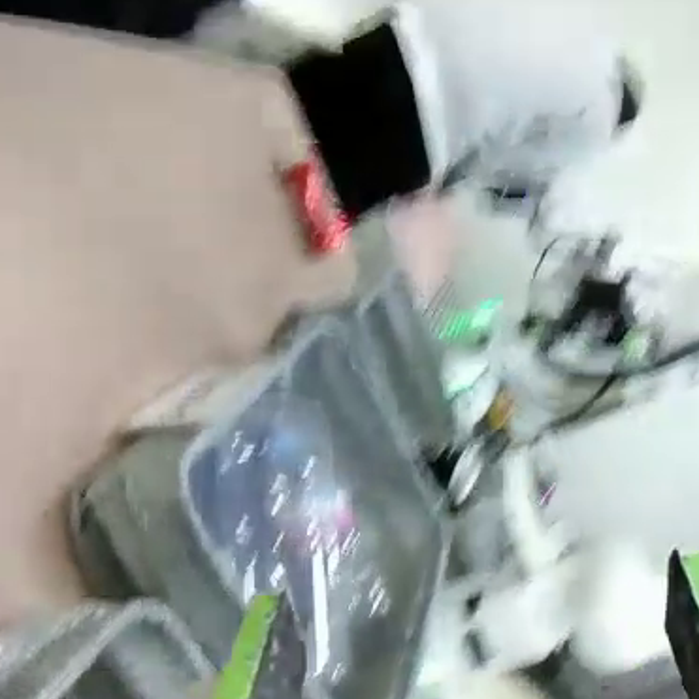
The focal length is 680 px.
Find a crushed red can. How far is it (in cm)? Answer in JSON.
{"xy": [306, 181], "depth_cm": 76.2}
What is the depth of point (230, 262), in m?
0.602
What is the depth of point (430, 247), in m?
2.184
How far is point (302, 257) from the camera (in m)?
0.781
